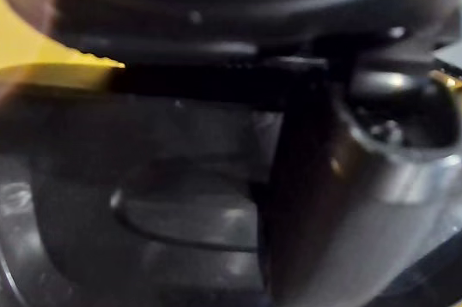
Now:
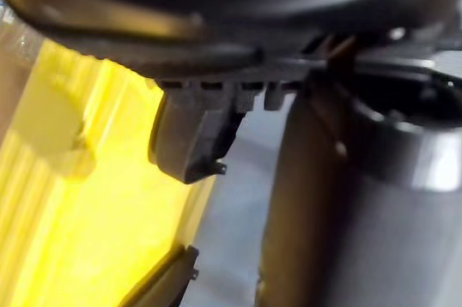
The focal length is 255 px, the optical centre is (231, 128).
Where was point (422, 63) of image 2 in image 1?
moved
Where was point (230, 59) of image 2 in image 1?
on the gripper
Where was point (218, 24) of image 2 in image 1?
on the gripper
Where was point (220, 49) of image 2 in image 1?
on the gripper
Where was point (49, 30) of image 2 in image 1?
on the gripper
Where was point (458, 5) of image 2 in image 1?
on the gripper
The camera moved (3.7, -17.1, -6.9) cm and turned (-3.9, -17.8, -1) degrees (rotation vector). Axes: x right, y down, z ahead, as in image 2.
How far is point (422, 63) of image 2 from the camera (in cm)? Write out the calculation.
Same point in image 1: it moved, so can't triangulate
Estimated depth: about 5.7 cm
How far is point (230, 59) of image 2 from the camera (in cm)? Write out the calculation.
Same point in image 1: it moves with the camera, so can't triangulate
Estimated depth: about 5.7 cm
